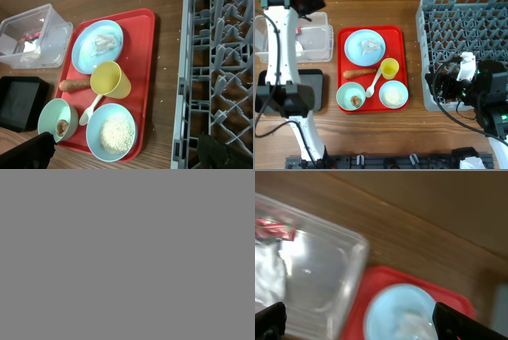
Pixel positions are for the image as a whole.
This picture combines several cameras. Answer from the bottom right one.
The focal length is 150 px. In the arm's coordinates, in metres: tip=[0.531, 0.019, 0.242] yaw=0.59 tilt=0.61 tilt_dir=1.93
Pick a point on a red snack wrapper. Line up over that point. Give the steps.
Red snack wrapper: pixel (257, 226)
Going straight down, the gripper lands at: (342, 285)
Error right in the picture ≈ -0.178 m
Error up in the picture ≈ 0.120 m
Picture right, in the arm's axes = (cos(yaw), sin(yaw)) = (cos(0.59), sin(0.59)) = (0.831, 0.556)
Picture up, in the arm's axes = (-sin(yaw), cos(yaw)) = (-0.556, 0.831)
Move = error right · picture right + error up · picture up = -0.178 · (0.831, 0.556) + 0.120 · (-0.556, 0.831) = (-0.215, 0.001) m
Target = tip + move = (0.531, 0.019) + (-0.215, 0.001) = (0.316, 0.020) m
Distance to move = √((-0.215)² + 0.001²) = 0.215 m
Lined up already (within 0.02 m)? 0.215 ≥ 0.02, so no
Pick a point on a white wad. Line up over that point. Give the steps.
White wad: pixel (255, 274)
Going straight down, the gripper lands at: (342, 285)
Error right in the picture ≈ -0.174 m
Error up in the picture ≈ 0.023 m
Picture right, in the arm's axes = (cos(yaw), sin(yaw)) = (cos(0.59), sin(0.59)) = (0.831, 0.556)
Picture up, in the arm's axes = (-sin(yaw), cos(yaw)) = (-0.556, 0.831)
Move = error right · picture right + error up · picture up = -0.174 · (0.831, 0.556) + 0.023 · (-0.556, 0.831) = (-0.157, -0.078) m
Target = tip + move = (0.531, 0.019) + (-0.157, -0.078) = (0.374, -0.059) m
Distance to move = √((-0.157)² + (-0.078)²) = 0.175 m
Lined up already (within 0.02 m)? 0.175 ≥ 0.02, so no
